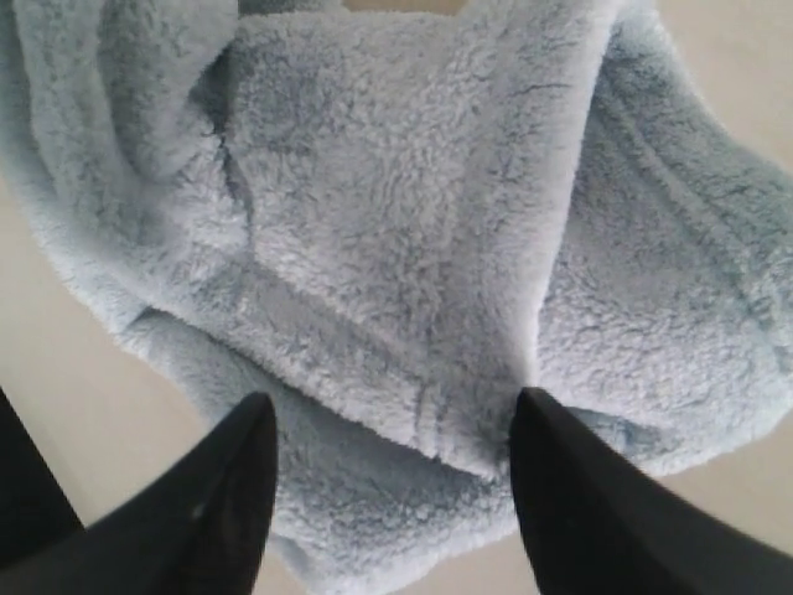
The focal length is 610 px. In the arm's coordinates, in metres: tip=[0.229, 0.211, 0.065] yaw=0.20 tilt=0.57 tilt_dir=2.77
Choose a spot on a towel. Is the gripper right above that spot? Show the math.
Towel: at (408, 236)
Where the gripper would land: (419, 417)
Gap right in the picture ≈ -0.002 m
Gap up in the picture ≈ 0.039 m
Picture right, in the arm's axes = (cos(yaw), sin(yaw)) = (cos(0.20), sin(0.20)) = (0.980, 0.199)
Picture up, in the arm's axes = (-sin(yaw), cos(yaw)) = (-0.199, 0.980)
Move = gap right × picture right + gap up × picture up = -0.002 × (0.980, 0.199) + 0.039 × (-0.199, 0.980) = (-0.010, 0.038) m
Target = tip + move = (0.229, 0.211) + (-0.010, 0.038) = (0.219, 0.249) m
Length of the move = √((-0.010)² + 0.038²) = 0.039 m
Lined up (within 0.02 m)? 0.039 ≥ 0.02, so no
